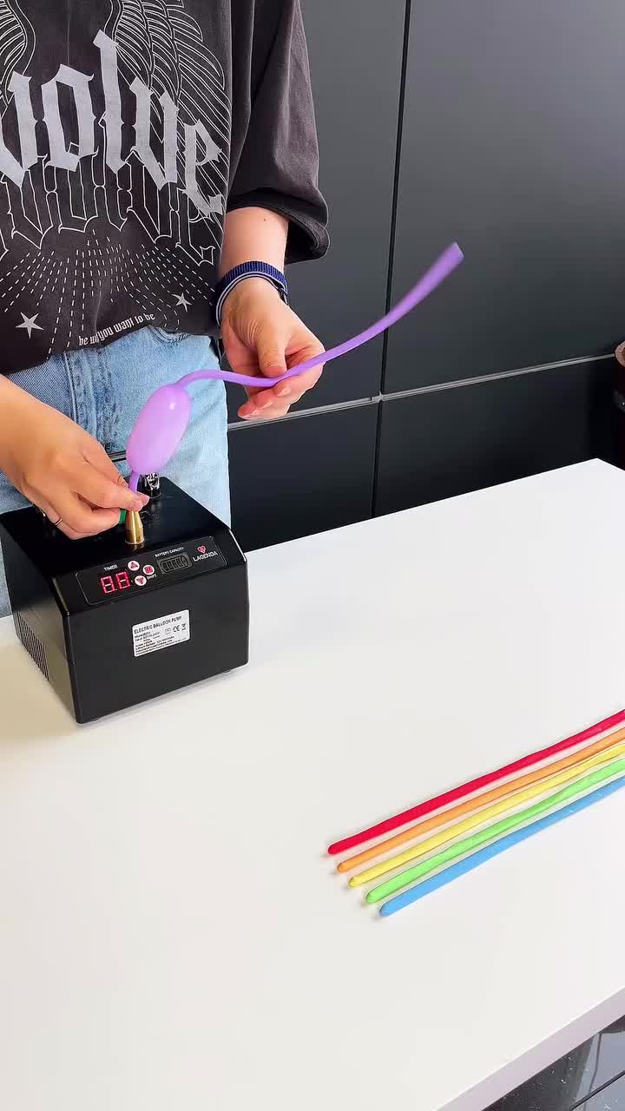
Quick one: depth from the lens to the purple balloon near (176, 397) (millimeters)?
approx. 1036 mm
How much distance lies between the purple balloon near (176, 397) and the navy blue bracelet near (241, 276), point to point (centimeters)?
approx. 26.8 cm
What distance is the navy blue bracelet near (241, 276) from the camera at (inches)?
approx. 49.6 in
